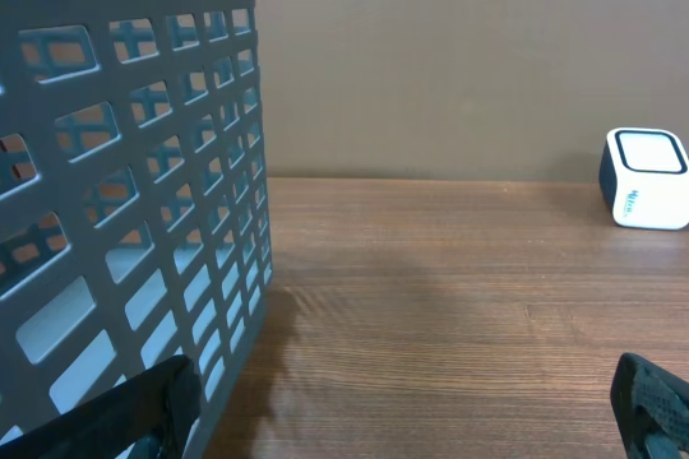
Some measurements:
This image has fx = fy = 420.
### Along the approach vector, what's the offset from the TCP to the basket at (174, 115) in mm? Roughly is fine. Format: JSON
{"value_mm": 109}

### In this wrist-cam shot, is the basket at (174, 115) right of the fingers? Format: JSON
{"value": false}

